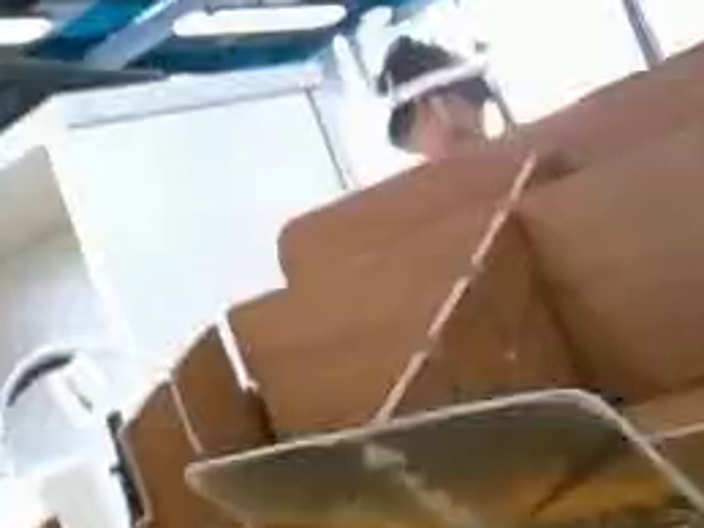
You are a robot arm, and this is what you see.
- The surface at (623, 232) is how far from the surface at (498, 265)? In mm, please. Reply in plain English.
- About 30 mm apart.
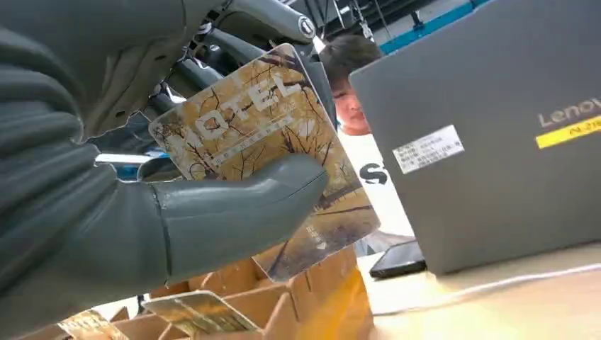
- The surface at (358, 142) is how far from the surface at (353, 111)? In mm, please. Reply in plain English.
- About 99 mm apart.
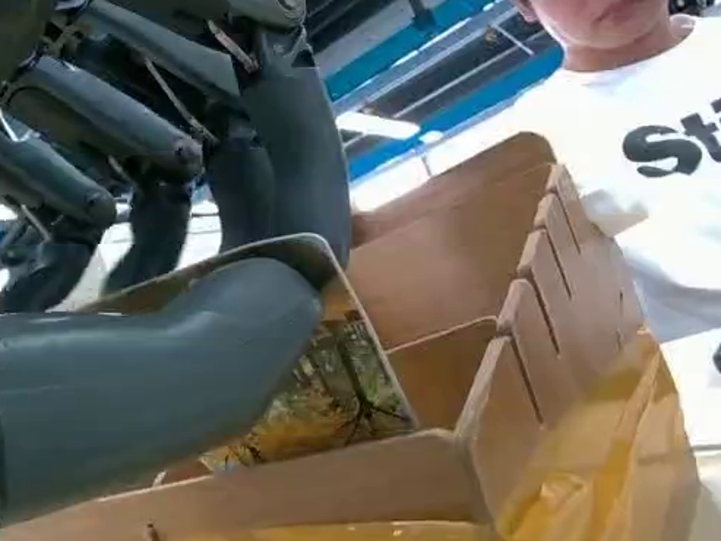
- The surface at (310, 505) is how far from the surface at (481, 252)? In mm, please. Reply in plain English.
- About 149 mm apart.
